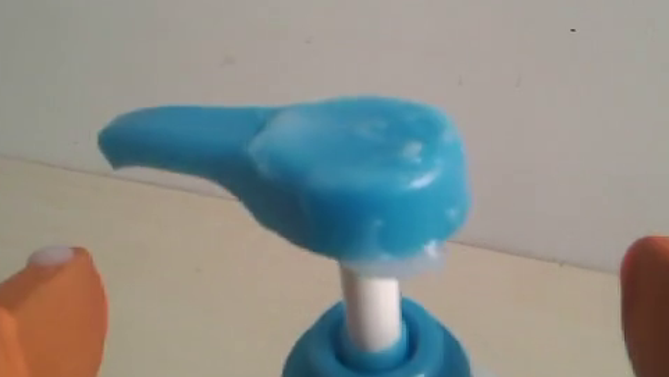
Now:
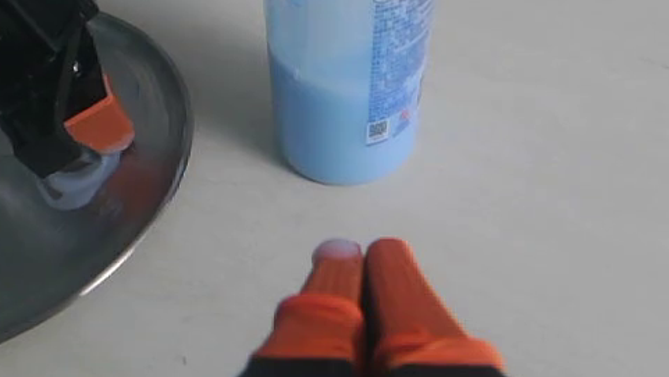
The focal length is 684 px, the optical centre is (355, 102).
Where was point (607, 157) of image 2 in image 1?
out of view
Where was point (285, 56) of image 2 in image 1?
out of view
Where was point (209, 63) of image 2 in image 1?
out of view
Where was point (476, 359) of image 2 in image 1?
on the gripper
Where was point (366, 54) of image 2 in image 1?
out of view
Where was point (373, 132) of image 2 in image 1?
out of view
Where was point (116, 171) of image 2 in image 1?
out of view
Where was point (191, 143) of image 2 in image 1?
out of view
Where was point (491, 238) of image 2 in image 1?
out of view
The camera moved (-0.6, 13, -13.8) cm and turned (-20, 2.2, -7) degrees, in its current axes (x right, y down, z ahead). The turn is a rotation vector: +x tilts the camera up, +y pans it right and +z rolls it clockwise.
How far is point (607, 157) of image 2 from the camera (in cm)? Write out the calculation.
In image 1: out of view, so can't triangulate
Estimated depth ≈ 39.8 cm
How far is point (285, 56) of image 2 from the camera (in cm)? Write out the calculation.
In image 1: out of view, so can't triangulate
Estimated depth ≈ 32.3 cm
